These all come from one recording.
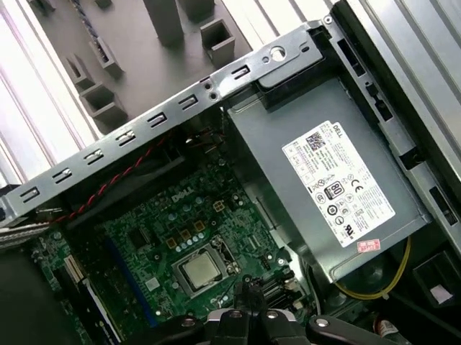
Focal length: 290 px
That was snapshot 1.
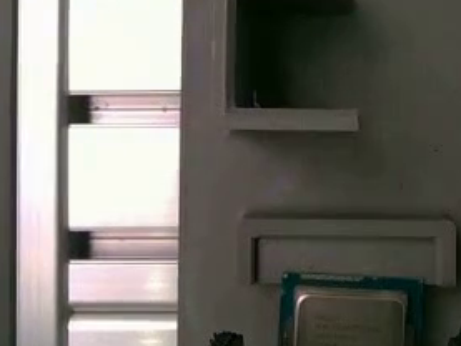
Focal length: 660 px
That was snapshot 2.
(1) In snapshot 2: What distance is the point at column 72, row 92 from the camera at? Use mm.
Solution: 201 mm
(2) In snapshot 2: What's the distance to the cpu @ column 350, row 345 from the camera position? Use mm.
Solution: 175 mm
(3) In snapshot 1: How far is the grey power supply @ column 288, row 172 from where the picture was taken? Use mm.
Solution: 189 mm
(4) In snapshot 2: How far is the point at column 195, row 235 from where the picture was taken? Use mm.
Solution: 192 mm
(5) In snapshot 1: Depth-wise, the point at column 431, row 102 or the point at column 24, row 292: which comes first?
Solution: The point at column 24, row 292
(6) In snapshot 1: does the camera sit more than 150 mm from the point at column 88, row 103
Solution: Yes
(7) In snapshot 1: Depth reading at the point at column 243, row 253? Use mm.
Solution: 325 mm
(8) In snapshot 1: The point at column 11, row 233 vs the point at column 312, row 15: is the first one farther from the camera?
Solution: No
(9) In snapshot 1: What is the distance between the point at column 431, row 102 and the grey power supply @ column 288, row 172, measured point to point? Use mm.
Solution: 291 mm
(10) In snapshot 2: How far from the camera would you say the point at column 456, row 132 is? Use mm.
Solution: 181 mm
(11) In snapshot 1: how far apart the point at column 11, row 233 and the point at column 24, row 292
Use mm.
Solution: 86 mm
